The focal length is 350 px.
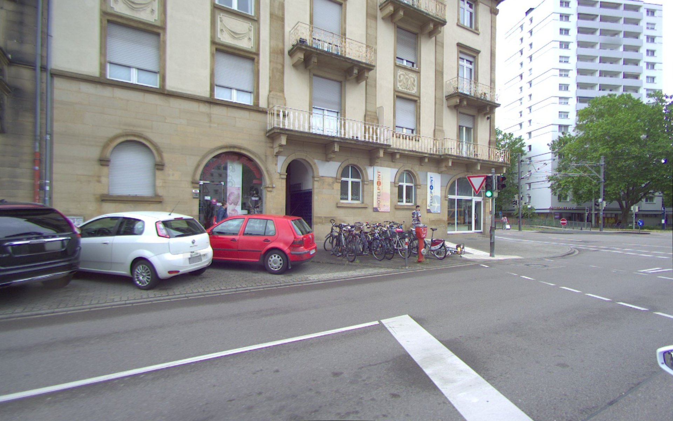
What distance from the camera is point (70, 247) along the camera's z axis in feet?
20.2

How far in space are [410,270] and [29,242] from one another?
27.1 feet

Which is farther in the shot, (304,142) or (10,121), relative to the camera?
(304,142)

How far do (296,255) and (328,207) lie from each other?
24.9 feet

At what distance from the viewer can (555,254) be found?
14286 millimetres

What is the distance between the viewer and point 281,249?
8676 mm

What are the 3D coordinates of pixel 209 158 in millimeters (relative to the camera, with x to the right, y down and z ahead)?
(-5427, -2181, 14427)

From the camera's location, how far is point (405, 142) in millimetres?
18263

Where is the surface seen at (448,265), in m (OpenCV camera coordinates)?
(3.34, 1.53, 10.49)

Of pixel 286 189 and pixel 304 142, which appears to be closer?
pixel 304 142

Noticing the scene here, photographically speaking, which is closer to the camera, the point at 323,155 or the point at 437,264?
the point at 437,264

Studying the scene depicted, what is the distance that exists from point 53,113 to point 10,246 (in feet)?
23.5

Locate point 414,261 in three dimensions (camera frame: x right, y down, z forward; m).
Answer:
(2.43, 1.49, 11.10)

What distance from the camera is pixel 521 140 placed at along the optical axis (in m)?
75.4

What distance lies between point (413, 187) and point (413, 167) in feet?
3.54

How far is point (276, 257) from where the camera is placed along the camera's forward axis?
8.74 metres

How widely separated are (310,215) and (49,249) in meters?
10.4

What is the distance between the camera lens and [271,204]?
1466 centimetres

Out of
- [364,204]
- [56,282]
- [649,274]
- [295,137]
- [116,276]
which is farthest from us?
[364,204]

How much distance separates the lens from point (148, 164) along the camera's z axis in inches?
487

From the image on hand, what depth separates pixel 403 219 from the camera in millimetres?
18758

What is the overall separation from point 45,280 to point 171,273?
2440 mm

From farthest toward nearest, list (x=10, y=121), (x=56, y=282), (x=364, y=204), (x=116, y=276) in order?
(x=364, y=204)
(x=10, y=121)
(x=116, y=276)
(x=56, y=282)
